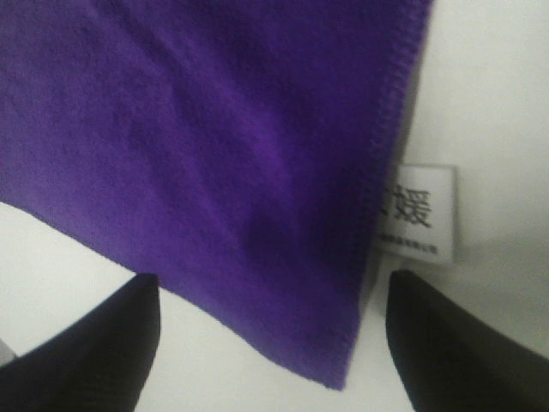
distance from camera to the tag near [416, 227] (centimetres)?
10.1 cm
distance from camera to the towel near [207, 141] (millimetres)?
123 mm
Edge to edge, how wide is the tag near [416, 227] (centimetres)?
1.6 cm
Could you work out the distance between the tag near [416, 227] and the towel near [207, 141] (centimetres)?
6.2 cm
